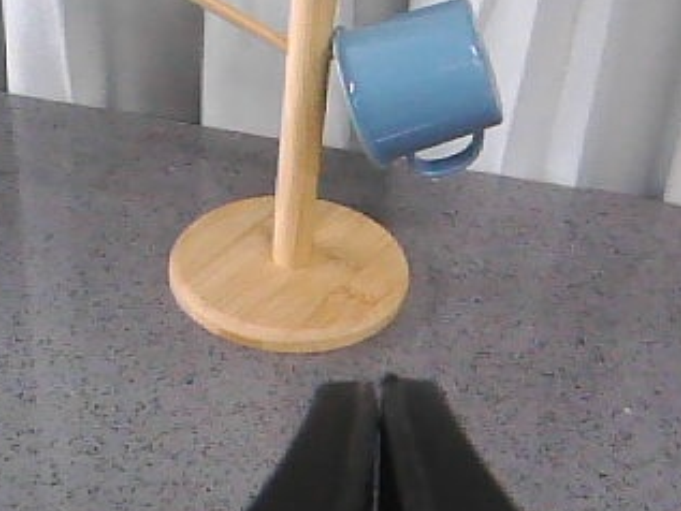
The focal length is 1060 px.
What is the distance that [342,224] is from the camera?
2.037 ft

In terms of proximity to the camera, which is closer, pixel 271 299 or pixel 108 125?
pixel 271 299

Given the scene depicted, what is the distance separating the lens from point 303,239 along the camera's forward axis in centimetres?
57.7

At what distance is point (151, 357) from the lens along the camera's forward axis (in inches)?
20.83

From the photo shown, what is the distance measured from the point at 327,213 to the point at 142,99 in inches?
7.73

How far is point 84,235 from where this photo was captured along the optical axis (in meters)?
0.61

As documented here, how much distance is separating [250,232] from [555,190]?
216mm

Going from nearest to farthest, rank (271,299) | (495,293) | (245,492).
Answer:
(245,492) → (271,299) → (495,293)

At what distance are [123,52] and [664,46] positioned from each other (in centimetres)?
36.2

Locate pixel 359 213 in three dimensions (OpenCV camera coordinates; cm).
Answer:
(1.2, -2.5, 63.1)

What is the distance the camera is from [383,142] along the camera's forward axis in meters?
0.50

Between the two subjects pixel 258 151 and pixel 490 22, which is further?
pixel 258 151

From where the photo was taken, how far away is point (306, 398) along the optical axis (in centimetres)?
51.7

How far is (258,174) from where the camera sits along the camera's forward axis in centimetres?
67.7

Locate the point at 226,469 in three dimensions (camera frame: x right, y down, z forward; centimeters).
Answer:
(-5.0, 9.4, 47.6)

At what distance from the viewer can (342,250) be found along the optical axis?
599 millimetres

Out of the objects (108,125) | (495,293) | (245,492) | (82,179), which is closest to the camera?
(245,492)

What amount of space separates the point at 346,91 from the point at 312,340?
0.428 ft

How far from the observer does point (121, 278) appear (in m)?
0.58

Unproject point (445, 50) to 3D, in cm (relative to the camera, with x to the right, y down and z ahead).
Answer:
(4.9, -9.6, 48.7)

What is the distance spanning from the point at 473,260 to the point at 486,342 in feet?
0.24

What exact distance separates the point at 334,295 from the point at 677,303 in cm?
20.0

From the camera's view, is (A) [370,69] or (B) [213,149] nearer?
(A) [370,69]
